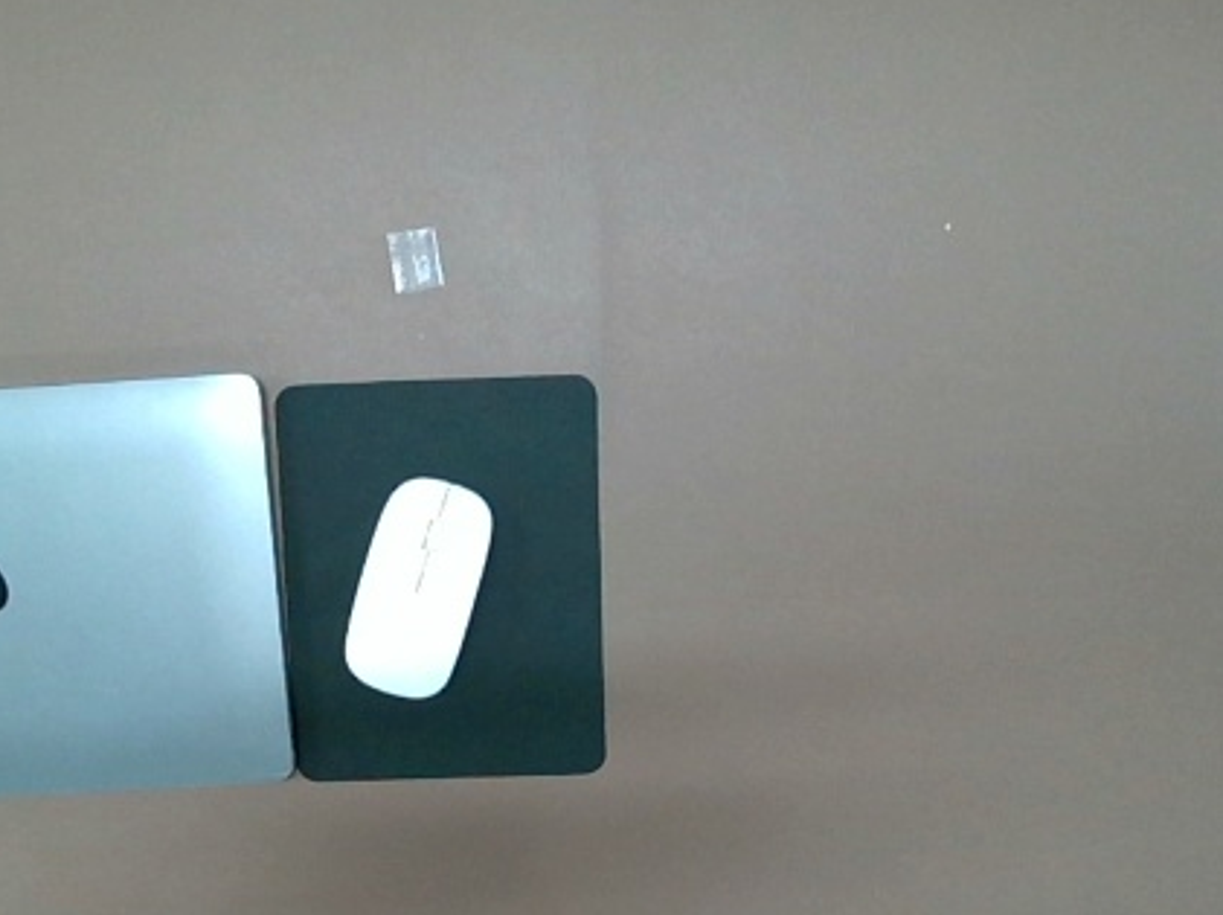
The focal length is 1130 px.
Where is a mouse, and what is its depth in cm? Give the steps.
Location: (422, 570)
Edge pixels: (387, 693), (447, 484)
Span in the image = sqrt((447 - 387)^2 + (693 - 484)^2) = 217 px
Real span: about 11.1 cm
Depth = focal length * real span / span in the image = 1130 * 11.1 / 217 = 57.8 cm
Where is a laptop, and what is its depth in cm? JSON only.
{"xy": [10, 588], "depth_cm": 57.6}
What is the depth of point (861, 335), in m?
0.56
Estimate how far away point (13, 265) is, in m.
0.56
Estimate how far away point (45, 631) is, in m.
0.58
